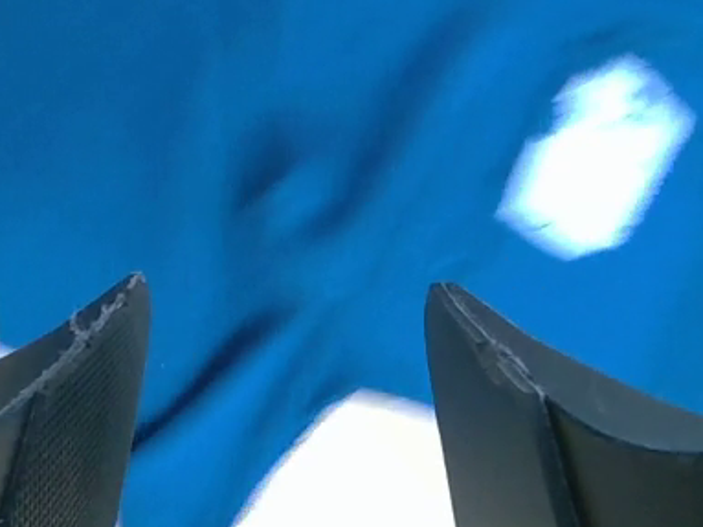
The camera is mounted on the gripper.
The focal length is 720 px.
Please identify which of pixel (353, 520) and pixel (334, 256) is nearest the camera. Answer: pixel (334, 256)
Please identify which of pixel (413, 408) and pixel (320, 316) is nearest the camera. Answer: pixel (320, 316)
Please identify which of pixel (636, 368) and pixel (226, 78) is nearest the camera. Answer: pixel (226, 78)
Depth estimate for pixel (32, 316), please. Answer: ~26 cm
